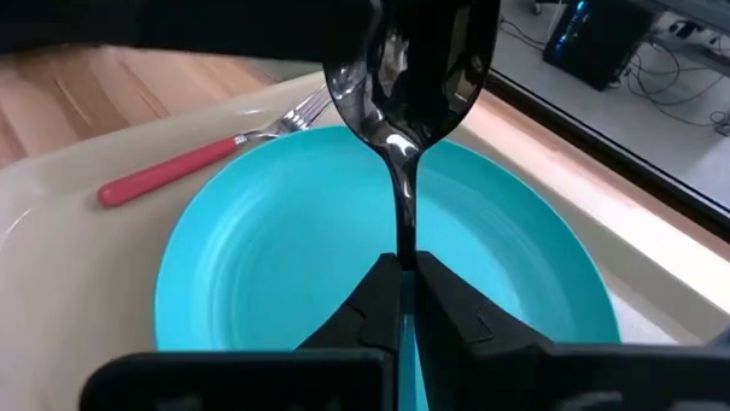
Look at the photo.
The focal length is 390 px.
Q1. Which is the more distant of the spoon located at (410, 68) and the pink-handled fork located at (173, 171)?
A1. the pink-handled fork

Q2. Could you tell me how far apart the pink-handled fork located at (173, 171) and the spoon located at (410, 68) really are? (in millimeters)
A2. 222 millimeters

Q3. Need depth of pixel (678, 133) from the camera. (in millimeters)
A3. 2317 millimeters

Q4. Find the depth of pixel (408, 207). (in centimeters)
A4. 10.5 centimeters

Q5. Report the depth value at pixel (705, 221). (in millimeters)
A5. 347 millimeters

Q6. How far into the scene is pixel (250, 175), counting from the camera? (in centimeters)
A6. 26.7 centimeters

